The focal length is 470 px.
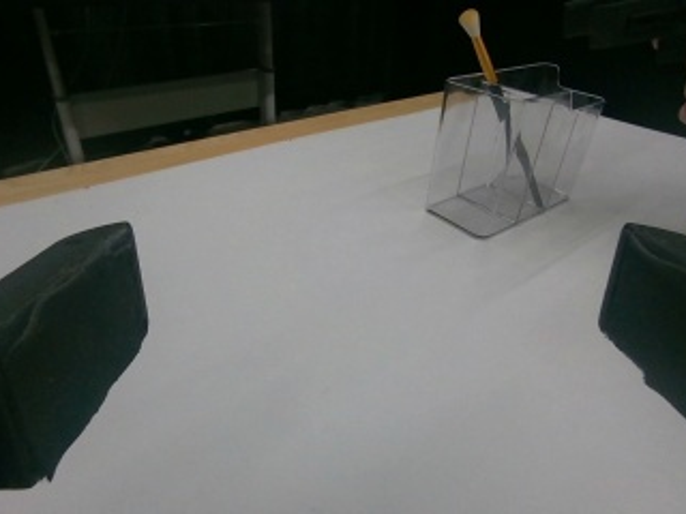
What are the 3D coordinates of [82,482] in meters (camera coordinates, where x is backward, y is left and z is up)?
(-0.178, 0.101, -0.087)

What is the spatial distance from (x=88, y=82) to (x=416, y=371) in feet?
6.400

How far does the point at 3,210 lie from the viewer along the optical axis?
339mm

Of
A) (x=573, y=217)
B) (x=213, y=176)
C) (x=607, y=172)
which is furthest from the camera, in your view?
(x=607, y=172)

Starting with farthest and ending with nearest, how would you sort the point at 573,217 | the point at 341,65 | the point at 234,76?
the point at 341,65
the point at 234,76
the point at 573,217

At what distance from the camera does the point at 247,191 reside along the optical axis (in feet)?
1.280

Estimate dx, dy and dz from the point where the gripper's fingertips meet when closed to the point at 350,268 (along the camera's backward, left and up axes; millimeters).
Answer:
(-194, 5, -6)

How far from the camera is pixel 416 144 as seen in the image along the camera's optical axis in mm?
500

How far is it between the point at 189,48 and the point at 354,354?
195.6 centimetres

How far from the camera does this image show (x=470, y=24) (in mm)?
327

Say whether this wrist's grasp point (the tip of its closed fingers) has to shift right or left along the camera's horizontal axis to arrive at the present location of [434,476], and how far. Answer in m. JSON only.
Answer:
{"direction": "right", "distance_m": 0.027}

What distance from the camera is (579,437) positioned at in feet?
0.676

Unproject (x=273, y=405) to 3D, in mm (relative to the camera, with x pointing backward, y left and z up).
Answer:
(-213, 32, -68)

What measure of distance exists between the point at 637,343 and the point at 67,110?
1.710 m

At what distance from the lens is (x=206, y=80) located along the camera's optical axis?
5.542 feet

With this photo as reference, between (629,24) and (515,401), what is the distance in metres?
0.233

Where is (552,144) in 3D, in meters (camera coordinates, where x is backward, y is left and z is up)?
(-0.333, -0.150, 0.081)

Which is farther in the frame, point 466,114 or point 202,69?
point 202,69

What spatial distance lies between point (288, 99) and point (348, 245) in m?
1.923

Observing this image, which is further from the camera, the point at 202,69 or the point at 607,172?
the point at 202,69

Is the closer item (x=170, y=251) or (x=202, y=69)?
(x=170, y=251)

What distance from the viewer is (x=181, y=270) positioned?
29.4 centimetres

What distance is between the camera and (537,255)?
32.7cm

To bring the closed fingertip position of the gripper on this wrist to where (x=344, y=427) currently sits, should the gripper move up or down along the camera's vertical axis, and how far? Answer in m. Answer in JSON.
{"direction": "down", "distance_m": 0.073}

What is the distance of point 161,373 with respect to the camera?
0.225 meters

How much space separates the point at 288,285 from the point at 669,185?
38.9 centimetres

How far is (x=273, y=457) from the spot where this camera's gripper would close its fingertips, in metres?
0.120
